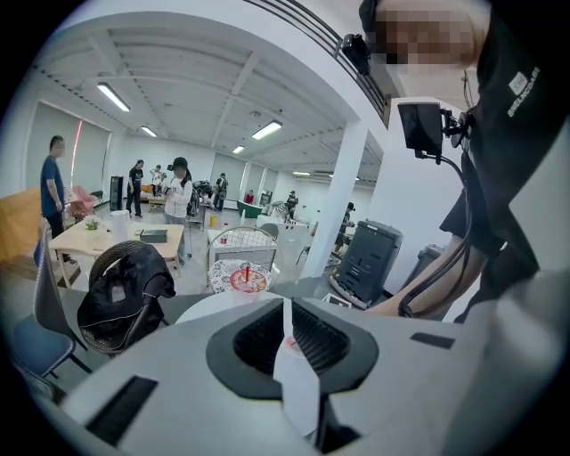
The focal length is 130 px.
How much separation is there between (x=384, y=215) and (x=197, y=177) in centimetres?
608.4

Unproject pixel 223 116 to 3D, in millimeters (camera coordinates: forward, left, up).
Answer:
(2151, 1314, 2361)

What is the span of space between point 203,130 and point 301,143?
304.7cm

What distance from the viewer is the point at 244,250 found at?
4.012ft

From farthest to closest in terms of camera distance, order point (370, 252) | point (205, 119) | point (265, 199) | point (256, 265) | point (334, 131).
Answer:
point (265, 199) → point (205, 119) → point (334, 131) → point (370, 252) → point (256, 265)

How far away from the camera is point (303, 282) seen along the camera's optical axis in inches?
71.65

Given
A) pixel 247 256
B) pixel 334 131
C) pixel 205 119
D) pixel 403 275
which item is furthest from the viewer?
pixel 205 119

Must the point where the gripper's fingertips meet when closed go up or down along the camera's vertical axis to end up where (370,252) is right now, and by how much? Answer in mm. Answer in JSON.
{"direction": "down", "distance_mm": 222}

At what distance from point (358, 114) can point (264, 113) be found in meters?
1.751

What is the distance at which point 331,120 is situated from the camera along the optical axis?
1.875 metres

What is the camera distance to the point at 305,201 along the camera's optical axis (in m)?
5.082

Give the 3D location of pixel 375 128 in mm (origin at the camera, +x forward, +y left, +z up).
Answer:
(1534, -1359, 1536)

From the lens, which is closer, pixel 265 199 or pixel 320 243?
pixel 320 243

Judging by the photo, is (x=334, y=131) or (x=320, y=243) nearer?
(x=320, y=243)

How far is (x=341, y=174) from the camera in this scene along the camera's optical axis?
160.8 cm

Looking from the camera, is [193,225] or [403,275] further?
[193,225]

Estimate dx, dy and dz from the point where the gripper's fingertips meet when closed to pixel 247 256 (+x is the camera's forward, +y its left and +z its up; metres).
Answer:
(1.156, 0.389, -0.210)

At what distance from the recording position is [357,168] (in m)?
1.588

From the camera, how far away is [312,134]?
2.574 meters

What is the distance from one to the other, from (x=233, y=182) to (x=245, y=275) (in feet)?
18.363

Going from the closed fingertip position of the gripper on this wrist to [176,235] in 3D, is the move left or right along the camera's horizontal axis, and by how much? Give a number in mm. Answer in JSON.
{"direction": "left", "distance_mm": 1091}

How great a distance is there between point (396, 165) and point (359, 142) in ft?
2.993

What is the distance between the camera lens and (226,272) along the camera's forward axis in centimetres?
81.8

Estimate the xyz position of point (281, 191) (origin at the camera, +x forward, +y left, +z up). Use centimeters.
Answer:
(488.1, 16.1, 142.5)

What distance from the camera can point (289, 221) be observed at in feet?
13.286

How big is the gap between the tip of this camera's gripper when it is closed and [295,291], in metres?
1.667

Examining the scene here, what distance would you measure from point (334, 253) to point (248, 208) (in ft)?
11.958
